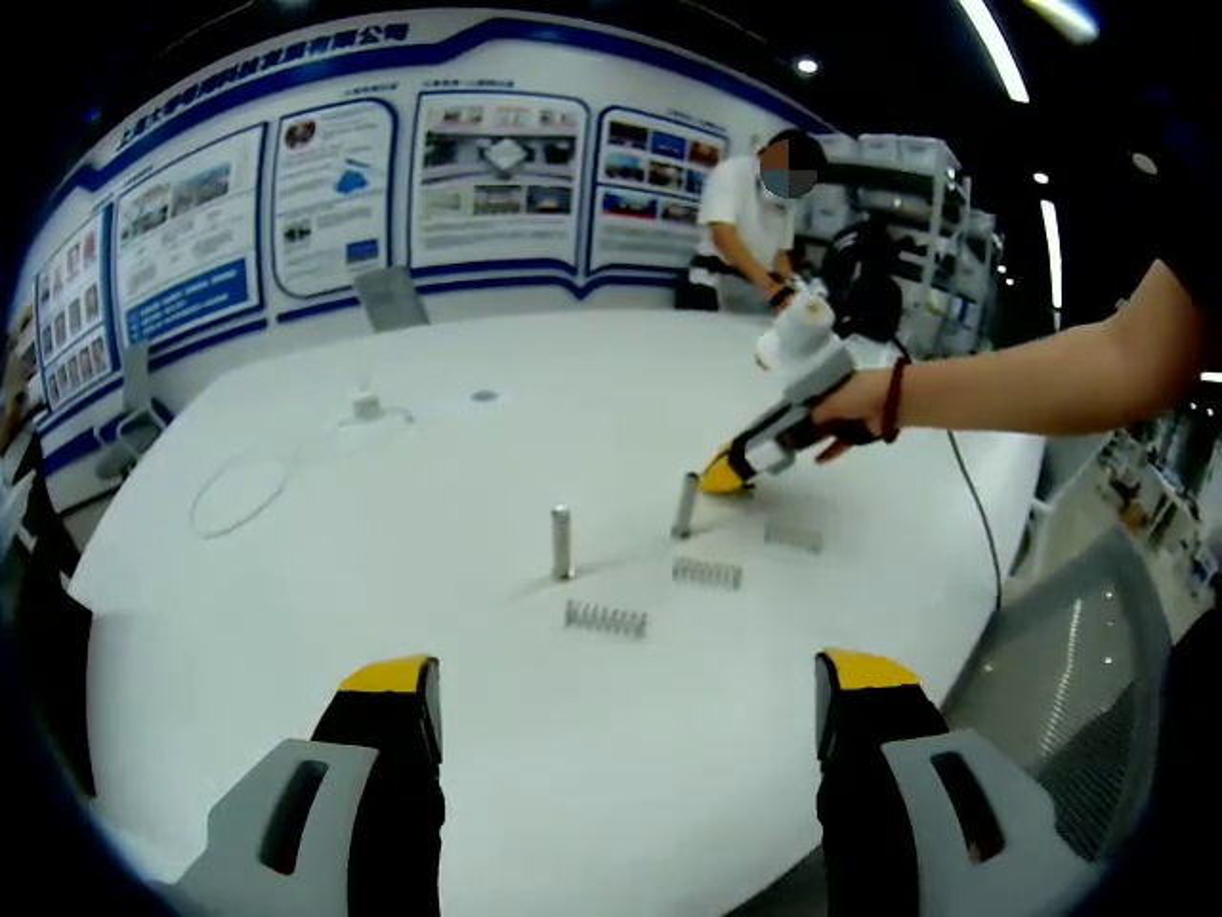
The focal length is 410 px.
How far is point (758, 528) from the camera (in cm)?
34.8
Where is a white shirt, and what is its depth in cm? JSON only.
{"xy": [732, 199], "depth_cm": 122.4}
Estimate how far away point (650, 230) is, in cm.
221.3
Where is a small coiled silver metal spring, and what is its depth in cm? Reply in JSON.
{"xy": [592, 616], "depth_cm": 25.5}
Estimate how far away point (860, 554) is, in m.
0.32
